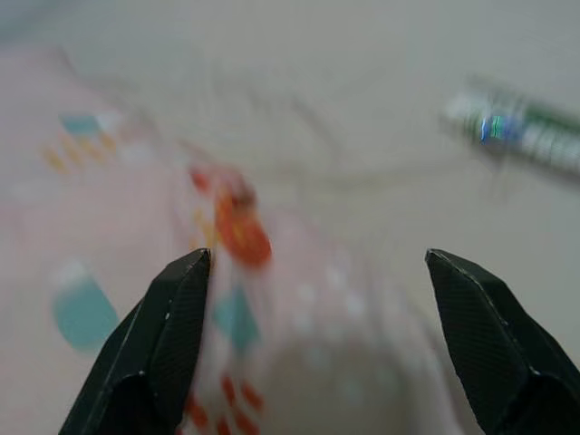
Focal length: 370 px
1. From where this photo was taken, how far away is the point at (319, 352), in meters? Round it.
0.12 meters.
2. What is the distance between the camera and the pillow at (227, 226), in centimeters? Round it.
13 centimeters.
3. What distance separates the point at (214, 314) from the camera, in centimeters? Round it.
11 centimeters.
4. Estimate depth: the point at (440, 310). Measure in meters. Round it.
0.11 meters.
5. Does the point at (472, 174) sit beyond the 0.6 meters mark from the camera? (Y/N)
N.
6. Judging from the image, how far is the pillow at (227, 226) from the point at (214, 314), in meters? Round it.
0.03 meters.
